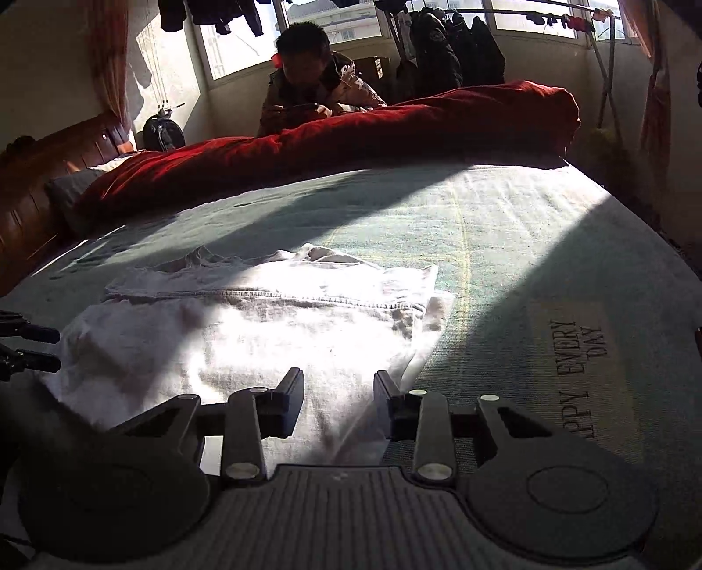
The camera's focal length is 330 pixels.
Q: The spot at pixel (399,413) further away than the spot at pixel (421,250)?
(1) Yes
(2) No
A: (2)
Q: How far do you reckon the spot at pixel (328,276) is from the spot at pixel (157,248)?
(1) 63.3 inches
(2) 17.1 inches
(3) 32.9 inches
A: (2)
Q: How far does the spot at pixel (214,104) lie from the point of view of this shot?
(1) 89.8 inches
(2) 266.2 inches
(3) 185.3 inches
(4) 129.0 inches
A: (1)
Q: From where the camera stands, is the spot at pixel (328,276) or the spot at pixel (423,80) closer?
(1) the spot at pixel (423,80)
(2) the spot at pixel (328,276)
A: (2)
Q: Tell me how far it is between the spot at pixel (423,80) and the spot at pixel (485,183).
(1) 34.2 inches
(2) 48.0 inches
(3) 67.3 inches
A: (2)
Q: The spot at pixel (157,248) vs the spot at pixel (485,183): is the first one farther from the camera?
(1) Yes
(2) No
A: (1)
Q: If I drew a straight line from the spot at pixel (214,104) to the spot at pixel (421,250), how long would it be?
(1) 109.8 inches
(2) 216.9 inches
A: (1)
